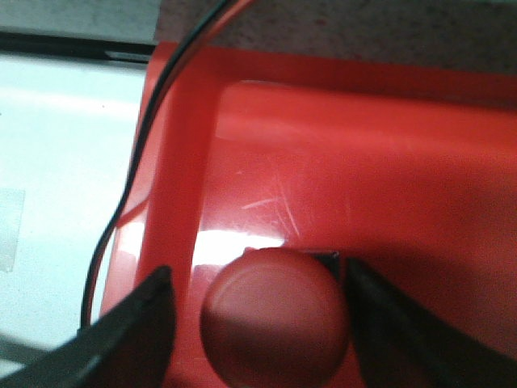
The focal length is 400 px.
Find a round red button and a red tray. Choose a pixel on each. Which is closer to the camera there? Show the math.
Round red button: pixel (275, 323), depth ≈ 9.9 cm
Red tray: pixel (363, 161), depth ≈ 17.5 cm
Depths: 9.9 < 17.5
Closer to the camera: round red button
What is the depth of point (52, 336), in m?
0.190
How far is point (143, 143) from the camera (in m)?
0.157
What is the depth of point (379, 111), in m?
0.176
